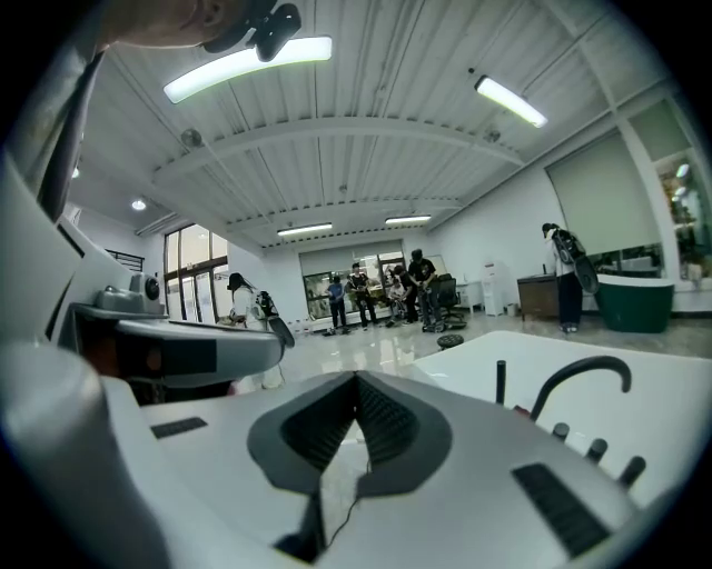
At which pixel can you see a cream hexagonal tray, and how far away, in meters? This image doesn't seem to have a cream hexagonal tray in it.
Point to a thin black post. (500, 382)
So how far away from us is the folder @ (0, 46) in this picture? I can't spot any folder.
